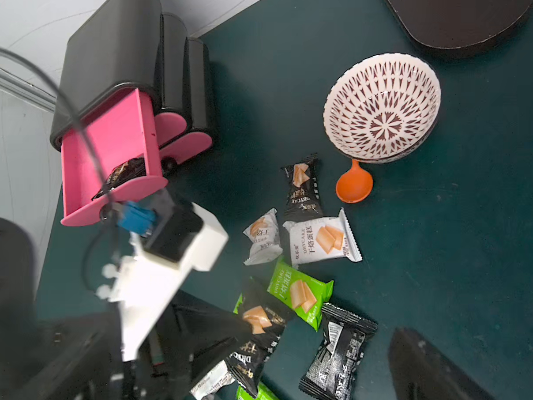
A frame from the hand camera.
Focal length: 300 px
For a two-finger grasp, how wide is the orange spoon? 3.6 cm
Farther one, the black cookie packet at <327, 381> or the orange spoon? the orange spoon
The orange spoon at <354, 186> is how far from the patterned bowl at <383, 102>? 9.7 cm
